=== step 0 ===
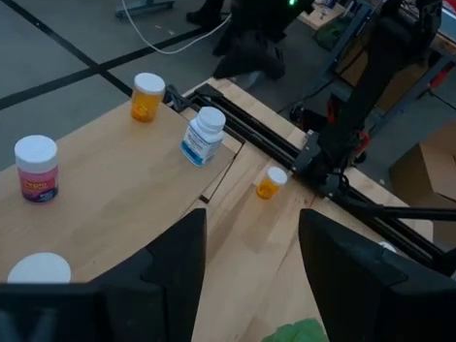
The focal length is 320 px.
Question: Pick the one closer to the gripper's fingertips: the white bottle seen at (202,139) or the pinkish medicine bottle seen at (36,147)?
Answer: The pinkish medicine bottle.

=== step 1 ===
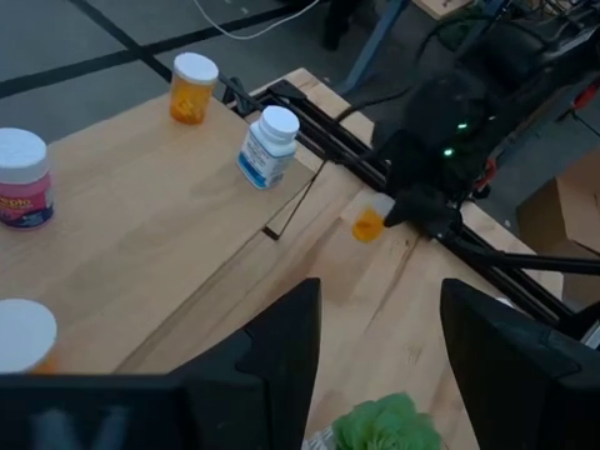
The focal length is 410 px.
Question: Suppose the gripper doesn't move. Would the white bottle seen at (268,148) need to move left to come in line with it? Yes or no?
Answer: No.

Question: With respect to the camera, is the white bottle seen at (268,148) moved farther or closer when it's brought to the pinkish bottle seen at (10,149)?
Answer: Closer.

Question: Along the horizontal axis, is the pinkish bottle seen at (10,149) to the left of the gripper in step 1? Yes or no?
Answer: Yes.

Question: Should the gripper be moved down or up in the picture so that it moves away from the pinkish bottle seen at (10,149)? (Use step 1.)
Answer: Down.

